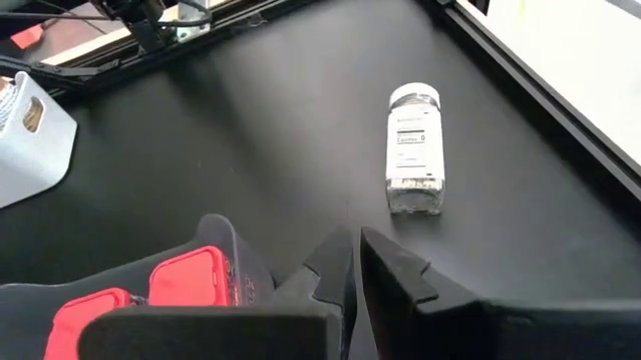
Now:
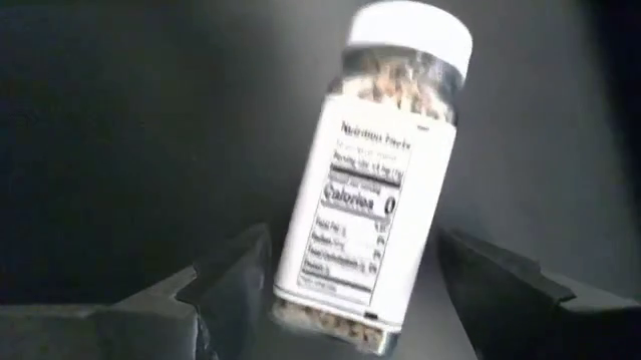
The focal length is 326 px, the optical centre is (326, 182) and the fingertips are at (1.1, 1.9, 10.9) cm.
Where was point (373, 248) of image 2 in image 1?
[421, 152]
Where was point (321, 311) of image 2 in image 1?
[408, 178]
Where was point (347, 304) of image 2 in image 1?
[417, 173]
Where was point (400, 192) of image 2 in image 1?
[425, 132]
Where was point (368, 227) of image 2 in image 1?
[417, 146]
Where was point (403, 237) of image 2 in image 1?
[432, 146]
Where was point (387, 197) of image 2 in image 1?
[421, 135]
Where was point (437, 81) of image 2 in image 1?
[427, 101]
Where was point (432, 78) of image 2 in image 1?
[425, 101]
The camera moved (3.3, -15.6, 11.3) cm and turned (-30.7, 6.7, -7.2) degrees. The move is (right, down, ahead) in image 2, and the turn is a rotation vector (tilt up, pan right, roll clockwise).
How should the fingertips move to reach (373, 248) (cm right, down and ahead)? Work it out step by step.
Match in image 1: (421, 152)
Lens distortion: small
Corrected for the turn = (421, 152) rotated by (30.7, -6.7, 7.2) degrees = (412, -36)
Disparity in y = -36 − 248 = -284 px
Pixels from centre = -36 − 182 = -218 px
Depth = (focal length × move down − pixels from centre × move ahead) ÷ disparity = (326 × (-15.6) − (-218) × 11.3) ÷ (-284) = (-5085.6 − (-2463.4)) ÷ (-284) = -2622.2 ÷ (-284) = 9.2 cm
Right of the camera = (x − centre x) × depth ÷ focal length = (373 − 326) × 9.2 ÷ 326 = 1.3 cm
Down from the camera = (y − centre y) × depth ÷ focal length = (248 − 182) × 9.2 ÷ 326 = 1.9 cm
From the fingertips = (right, down, depth) − fingertips = (1.3, 1.9, 9.2) − (1.1, 1.9, 10.9) = (0.2, 0.0, -1.7) cm
Would closing now pinch that exact spot? yes
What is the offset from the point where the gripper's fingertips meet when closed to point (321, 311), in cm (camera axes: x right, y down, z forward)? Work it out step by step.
Match in image 1: (408, 178)
Lens distortion: small
Corrected for the turn = (408, 178) rotated by (30.7, -6.7, 7.2) degrees = (389, -4)
Disparity in y = -4 − 311 = -315 px
Pixels from centre = -4 − 182 = -186 px
Depth = (focal length × move down − pixels from centre × move ahead) ÷ disparity = (326 × (-15.6) − (-186) × 11.3) ÷ (-315) = (-5085.6 − (-2101.8)) ÷ (-315) = -2983.8 ÷ (-315) = 9.5 cm
Right of the camera = (x − centre x) × depth ÷ focal length = (321 − 326) × 9.5 ÷ 326 = -0.1 cm
Down from the camera = (y − centre y) × depth ÷ focal length = (311 − 182) × 9.5 ÷ 326 = 3.8 cm
From the fingertips = (right, down, depth) − fingertips = (-0.1, 3.8, 9.5) − (1.1, 1.9, 10.9) = (-1.2, 1.9, -1.4) cm
Would closing now pinch that exact spot? maybe
